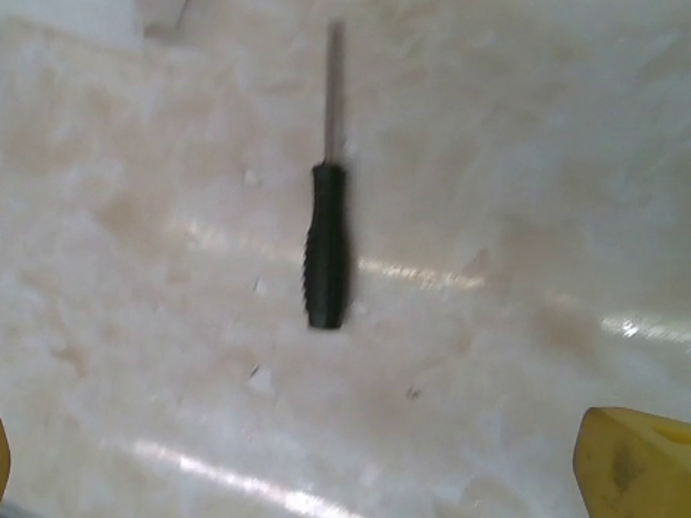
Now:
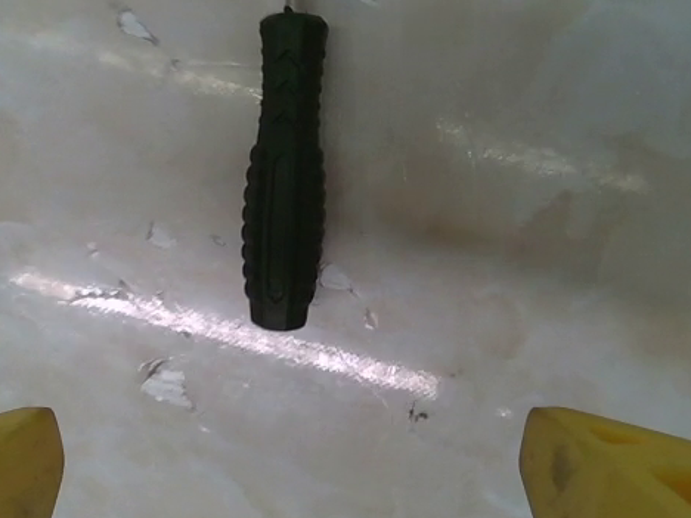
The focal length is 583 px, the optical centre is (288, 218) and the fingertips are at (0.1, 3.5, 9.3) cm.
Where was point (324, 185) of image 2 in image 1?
[348, 251]
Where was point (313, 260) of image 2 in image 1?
[343, 288]
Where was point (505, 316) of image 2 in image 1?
[459, 325]
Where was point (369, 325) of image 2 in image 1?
[380, 334]
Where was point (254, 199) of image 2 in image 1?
[309, 258]
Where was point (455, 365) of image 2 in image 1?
[433, 359]
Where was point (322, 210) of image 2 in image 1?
[347, 264]
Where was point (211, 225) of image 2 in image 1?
[289, 280]
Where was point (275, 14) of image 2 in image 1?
[318, 165]
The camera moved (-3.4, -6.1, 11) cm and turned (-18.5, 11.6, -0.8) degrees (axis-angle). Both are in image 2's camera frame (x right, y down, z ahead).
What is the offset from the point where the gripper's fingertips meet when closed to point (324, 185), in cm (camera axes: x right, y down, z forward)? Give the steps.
Same point in image 1: (348, 251)
Lens distortion: small
Corrected for the turn = (348, 251) rotated by (18.5, -11.6, 0.8) degrees = (229, 58)
Disparity in y = 58 - 185 = -127 px
Pixels from centre = 58 - 218 = -160 px
Depth = (focal length * move down - pixels from centre * move ahead) / disparity = (583 * (-6.1) - (-160) * 11) / (-127) = (-3556.3 - (-1760)) / (-127) = -1796.3 / (-127) = 14.1 cm
Right of the camera = (x - centre x) * depth / focal length = (324 - 288) * 14.1 / 583 = 0.9 cm
Down from the camera = (y - centre y) * depth / focal length = (185 - 218) * 14.1 / 583 = -0.8 cm
Offset = (right, down, depth) - fingertips = (0.9, -0.8, 14.1) - (0.1, 3.5, 9.3) = (0.8, -4.3, 4.8) cm
If I closed now, would that point be between the fingertips? no
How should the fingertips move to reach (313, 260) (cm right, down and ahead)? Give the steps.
Same point in image 1: (343, 288)
Lens distortion: small
Corrected for the turn = (343, 288) rotated by (18.5, -11.6, 0.8) degrees = (224, 97)
Disparity in y = 97 - 260 = -163 px
Pixels from centre = 97 - 218 = -121 px
Depth = (focal length * move down - pixels from centre * move ahead) / disparity = (583 * (-6.1) - (-121) * 11) / (-163) = (-3556.3 - (-1331)) / (-163) = -2225.3 / (-163) = 13.7 cm
Right of the camera = (x - centre x) * depth / focal length = (313 - 288) * 13.7 / 583 = 0.6 cm
Down from the camera = (y - centre y) * depth / focal length = (260 - 218) * 13.7 / 583 = 1.0 cm
Offset = (right, down, depth) - fingertips = (0.6, 1.0, 13.7) - (0.1, 3.5, 9.3) = (0.5, -2.5, 4.4) cm
If I closed now, would that point be between the fingertips? no
